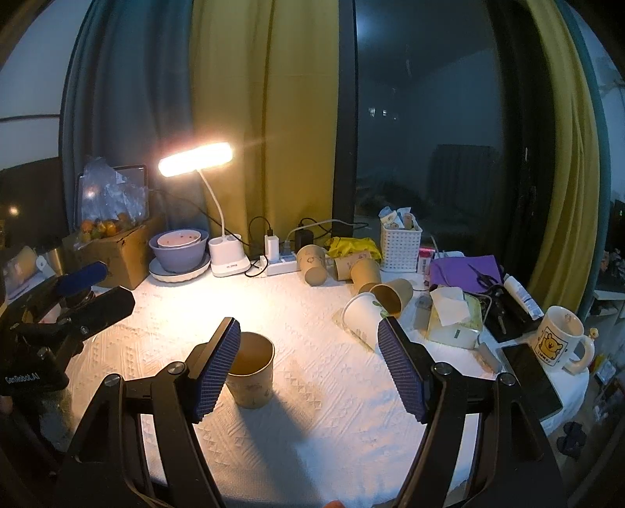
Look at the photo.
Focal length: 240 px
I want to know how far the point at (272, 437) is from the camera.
226 millimetres.

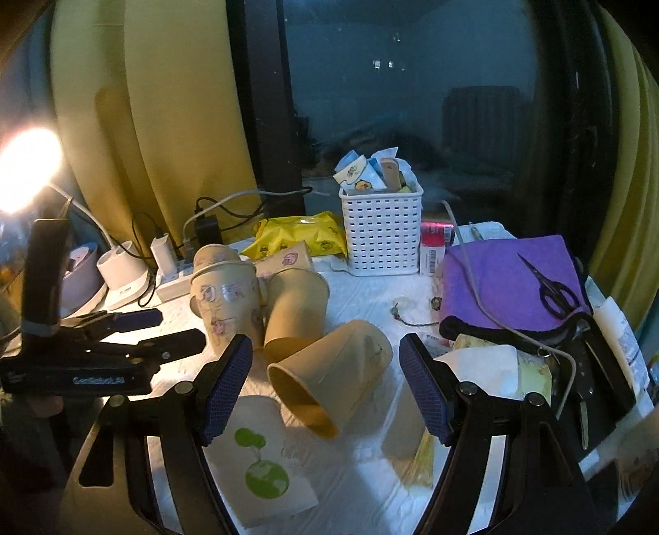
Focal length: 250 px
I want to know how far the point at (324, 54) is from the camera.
320 millimetres.

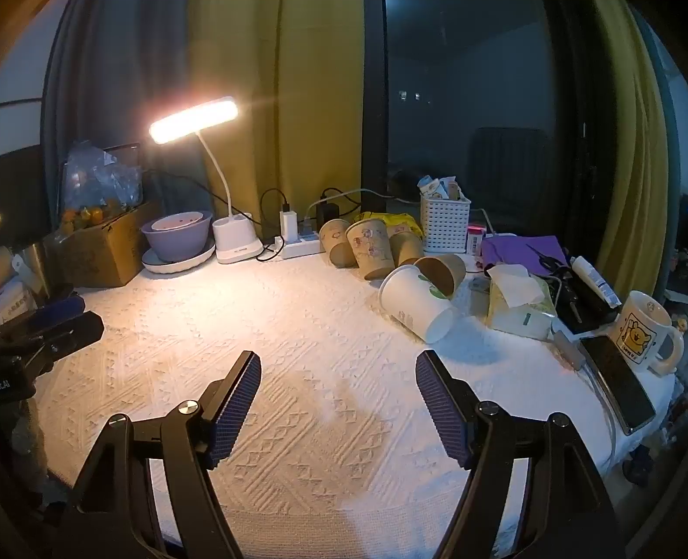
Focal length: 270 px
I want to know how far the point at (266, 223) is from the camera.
592 millimetres.

